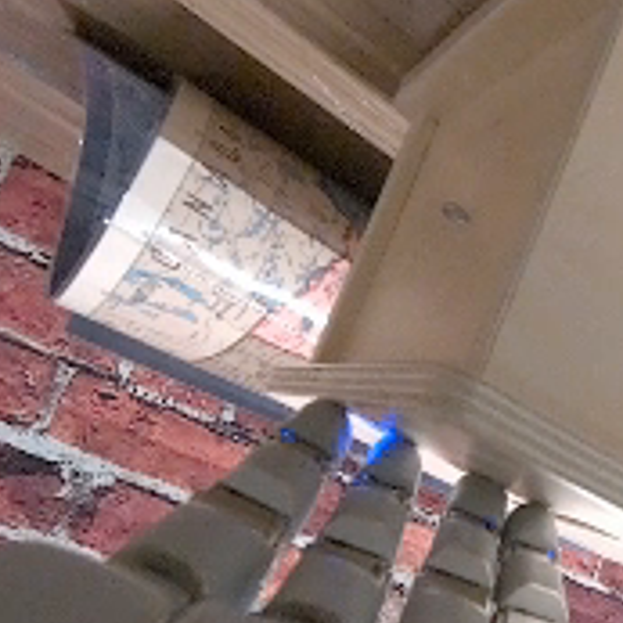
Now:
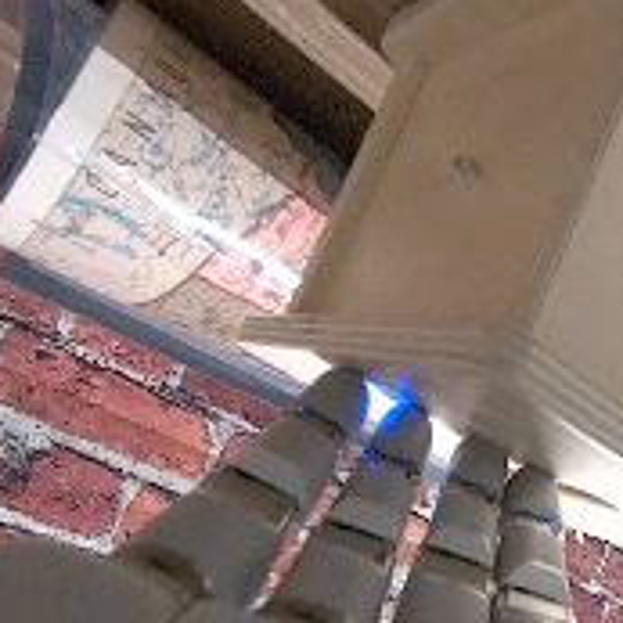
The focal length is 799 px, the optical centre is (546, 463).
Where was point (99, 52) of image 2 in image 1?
[161, 141]
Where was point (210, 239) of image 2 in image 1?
[264, 301]
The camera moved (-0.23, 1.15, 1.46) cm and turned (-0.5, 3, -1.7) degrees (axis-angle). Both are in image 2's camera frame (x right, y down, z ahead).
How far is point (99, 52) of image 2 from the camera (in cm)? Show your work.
Match in image 1: (161, 141)
Lens distortion: small, but non-square pixels can throw off triangulation
Depth ≈ 26.3 cm
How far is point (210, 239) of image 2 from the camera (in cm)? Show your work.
Match in image 1: (264, 301)
Lens distortion: small, but non-square pixels can throw off triangulation
Depth ≈ 30.4 cm
